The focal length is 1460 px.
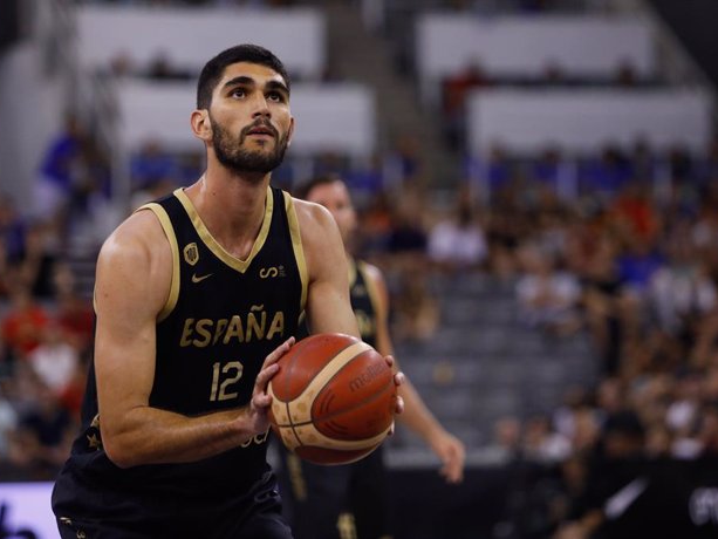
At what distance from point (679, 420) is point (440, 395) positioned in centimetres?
339

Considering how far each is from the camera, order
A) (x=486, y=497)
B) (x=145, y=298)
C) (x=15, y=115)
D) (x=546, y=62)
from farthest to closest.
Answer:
(x=546, y=62)
(x=15, y=115)
(x=486, y=497)
(x=145, y=298)

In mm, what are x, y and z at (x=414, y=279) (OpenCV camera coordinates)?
(631, 114, 16762)

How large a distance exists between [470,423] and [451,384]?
1.69ft

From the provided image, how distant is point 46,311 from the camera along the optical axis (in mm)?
15160

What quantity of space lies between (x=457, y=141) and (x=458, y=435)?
29.0 feet

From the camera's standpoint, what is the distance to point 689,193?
859 inches

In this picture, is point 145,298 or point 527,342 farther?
point 527,342

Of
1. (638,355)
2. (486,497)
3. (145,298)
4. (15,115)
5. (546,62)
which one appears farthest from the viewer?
(546,62)

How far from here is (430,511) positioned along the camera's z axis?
11395 millimetres

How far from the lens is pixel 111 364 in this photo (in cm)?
470

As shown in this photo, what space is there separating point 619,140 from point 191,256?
62.8ft

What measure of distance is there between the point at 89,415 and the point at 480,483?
6.64 meters

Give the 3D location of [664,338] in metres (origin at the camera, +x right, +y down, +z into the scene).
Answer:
(3.45, 0.77, 16.51)

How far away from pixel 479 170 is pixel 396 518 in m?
10.9

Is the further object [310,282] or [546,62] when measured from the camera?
[546,62]

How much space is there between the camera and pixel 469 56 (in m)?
24.4

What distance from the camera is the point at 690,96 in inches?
941

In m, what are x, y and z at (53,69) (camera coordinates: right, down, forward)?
(-4.31, -2.81, 20.64)

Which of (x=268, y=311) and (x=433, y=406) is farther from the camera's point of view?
(x=433, y=406)

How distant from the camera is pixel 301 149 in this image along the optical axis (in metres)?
21.8

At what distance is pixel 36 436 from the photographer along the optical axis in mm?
12149

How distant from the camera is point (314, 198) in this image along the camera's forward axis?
7.88m
